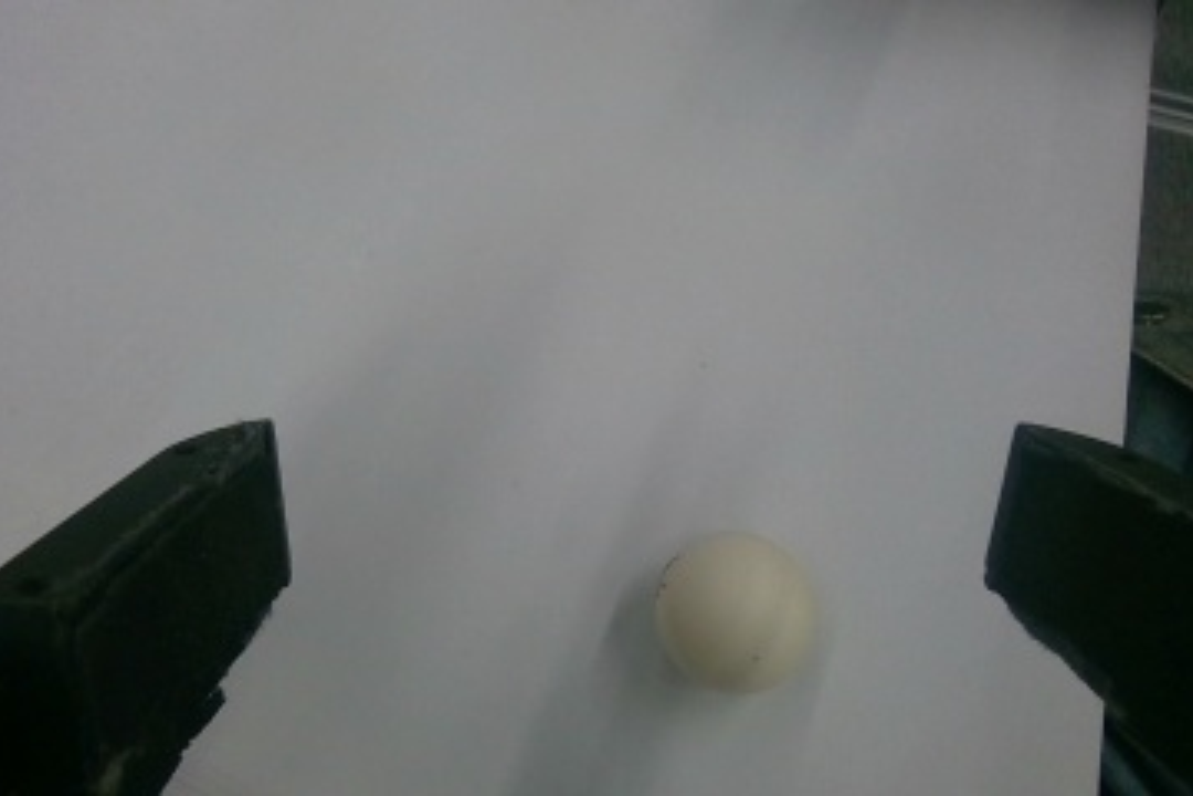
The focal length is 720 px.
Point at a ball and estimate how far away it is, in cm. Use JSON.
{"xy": [734, 608], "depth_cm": 16.9}
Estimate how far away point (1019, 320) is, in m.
0.25
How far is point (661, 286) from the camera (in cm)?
25.6
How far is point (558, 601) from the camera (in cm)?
20.9
